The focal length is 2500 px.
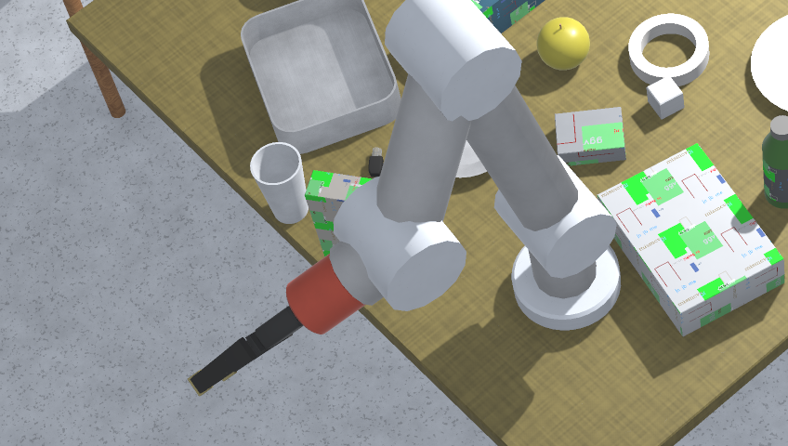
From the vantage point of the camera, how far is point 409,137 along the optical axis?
275.6cm

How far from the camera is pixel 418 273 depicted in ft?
9.131

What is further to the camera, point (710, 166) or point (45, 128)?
point (45, 128)

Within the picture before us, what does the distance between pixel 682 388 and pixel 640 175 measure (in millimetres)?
298

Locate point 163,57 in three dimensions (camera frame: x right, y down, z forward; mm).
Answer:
(-330, -237, 3570)

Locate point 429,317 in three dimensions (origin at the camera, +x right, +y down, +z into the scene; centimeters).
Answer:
(4.7, 12.3, 326.4)

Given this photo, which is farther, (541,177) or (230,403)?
(230,403)

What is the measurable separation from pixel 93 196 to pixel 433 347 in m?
1.343

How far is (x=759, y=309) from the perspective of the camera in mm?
3195

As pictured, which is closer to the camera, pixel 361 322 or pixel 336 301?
pixel 336 301

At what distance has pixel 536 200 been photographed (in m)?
2.997

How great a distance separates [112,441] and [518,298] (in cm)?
114.4

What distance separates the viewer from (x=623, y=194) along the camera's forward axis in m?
3.252

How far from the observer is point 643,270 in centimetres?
321.8

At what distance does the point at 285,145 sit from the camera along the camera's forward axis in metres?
3.316

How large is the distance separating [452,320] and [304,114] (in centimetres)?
40.4

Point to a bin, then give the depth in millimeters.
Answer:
(321, 72), 3508 millimeters

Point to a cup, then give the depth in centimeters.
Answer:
(281, 180), 337.5 centimeters

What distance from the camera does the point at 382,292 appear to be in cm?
278.7
